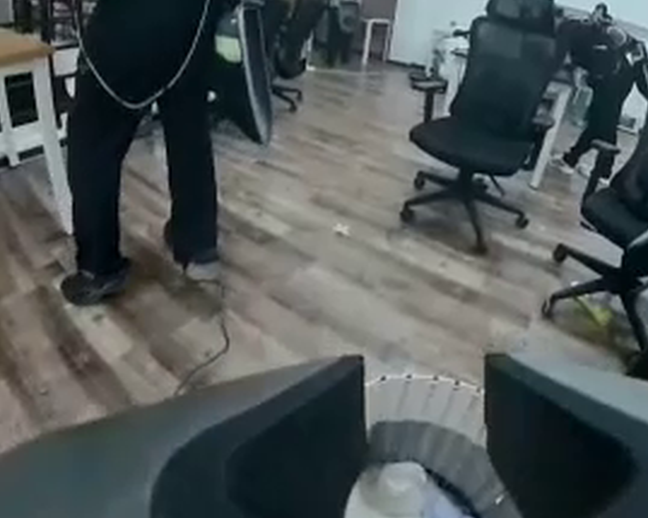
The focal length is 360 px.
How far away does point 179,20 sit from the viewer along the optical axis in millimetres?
801

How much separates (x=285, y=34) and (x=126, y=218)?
178.8 cm

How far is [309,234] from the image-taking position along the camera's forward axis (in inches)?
61.12

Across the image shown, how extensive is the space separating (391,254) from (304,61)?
201.5cm

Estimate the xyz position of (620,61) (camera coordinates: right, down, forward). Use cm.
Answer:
(189.5, -123.7, 159.8)

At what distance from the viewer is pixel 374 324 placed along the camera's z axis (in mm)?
1196

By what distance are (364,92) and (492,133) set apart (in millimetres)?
2286

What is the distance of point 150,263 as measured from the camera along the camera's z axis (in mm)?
1364

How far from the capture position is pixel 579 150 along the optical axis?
6.950ft

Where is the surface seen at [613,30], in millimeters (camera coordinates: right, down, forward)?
(1820, -1433, 1527)

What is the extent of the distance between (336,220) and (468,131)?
0.744 meters

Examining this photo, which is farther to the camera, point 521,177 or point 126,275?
point 521,177

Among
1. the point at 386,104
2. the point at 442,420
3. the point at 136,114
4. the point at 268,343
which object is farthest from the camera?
the point at 386,104

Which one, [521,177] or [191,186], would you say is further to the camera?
[521,177]

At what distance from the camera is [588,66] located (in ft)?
5.821

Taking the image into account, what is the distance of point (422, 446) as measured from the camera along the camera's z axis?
2.310ft

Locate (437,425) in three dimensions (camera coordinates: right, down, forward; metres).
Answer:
(0.200, 0.324, 0.662)

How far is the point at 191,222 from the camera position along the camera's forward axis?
1301 mm

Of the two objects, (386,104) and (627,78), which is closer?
(627,78)

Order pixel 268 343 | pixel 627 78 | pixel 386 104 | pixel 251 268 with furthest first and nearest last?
pixel 386 104 > pixel 627 78 > pixel 251 268 > pixel 268 343

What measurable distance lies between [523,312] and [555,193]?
1.203 meters

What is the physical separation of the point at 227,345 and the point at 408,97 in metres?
3.283

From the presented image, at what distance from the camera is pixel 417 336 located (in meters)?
1.159
